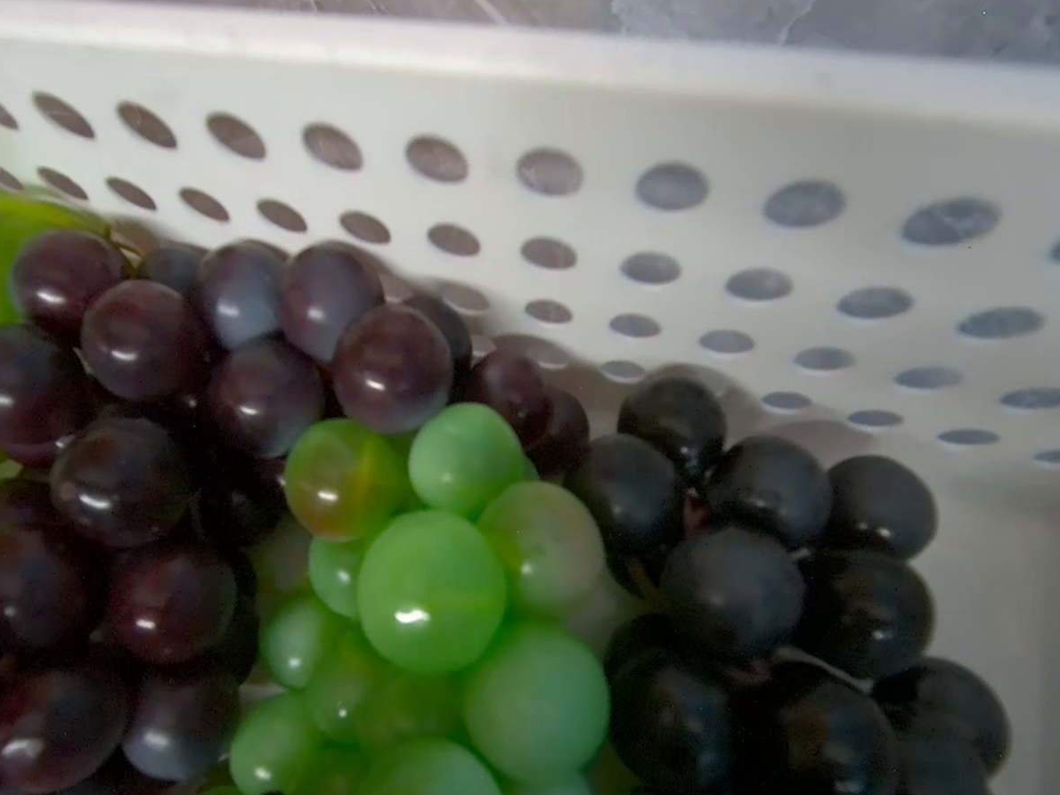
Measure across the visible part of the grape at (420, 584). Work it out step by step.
Real size ≈ 2.1 cm
Opposite edges: (372, 543), (490, 644)
Size in pixels = √((490 - 372)² + (644 - 543)²) = 155 px
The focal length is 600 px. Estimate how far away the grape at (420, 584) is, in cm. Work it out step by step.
Distance = focal length × real size / size in pixels = 600 × 2.1 / 155 = 8.1 cm
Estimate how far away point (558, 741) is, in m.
0.076
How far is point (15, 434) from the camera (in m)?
0.097
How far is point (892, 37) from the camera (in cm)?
15.3
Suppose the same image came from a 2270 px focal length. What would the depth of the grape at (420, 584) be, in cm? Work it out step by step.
Distance = focal length × real size / size in pixels = 2270 × 2.1 / 155 = 30.8 cm
